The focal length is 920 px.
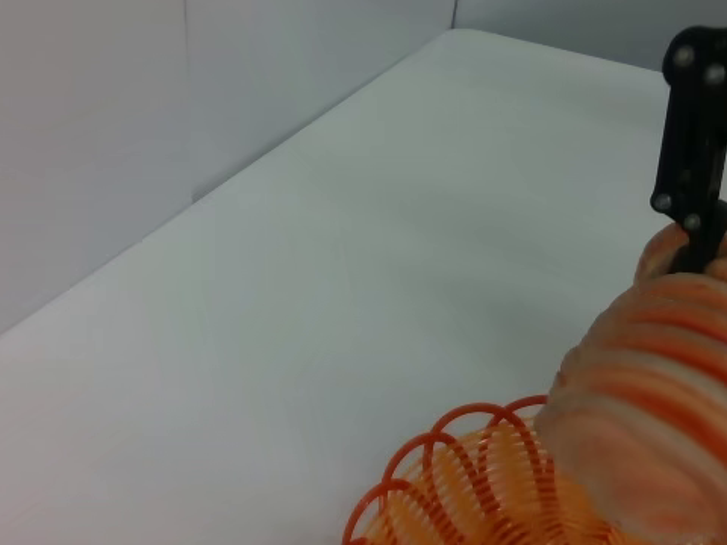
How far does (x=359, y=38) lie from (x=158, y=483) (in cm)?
44.3

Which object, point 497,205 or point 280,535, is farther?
point 497,205

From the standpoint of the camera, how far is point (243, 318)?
50.4cm

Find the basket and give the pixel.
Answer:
(517, 541)

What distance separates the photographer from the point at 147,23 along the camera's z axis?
0.499 m

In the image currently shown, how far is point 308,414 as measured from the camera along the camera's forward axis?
448mm

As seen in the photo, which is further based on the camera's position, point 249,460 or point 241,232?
point 241,232

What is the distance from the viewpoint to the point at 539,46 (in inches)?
34.41

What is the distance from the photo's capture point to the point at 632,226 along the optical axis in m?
0.616

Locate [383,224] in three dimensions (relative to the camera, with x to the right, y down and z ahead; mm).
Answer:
(13, -31, 594)

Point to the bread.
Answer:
(676, 404)

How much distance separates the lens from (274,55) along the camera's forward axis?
0.627m

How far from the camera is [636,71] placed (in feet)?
2.746

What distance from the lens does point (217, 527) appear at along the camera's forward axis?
1.275ft

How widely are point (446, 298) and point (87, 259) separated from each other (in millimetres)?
206

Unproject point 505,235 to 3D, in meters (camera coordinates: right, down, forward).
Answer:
(0.091, -0.024, 0.595)

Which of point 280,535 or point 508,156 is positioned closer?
point 280,535

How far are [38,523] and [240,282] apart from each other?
19.0 centimetres

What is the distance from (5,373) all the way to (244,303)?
0.430 feet
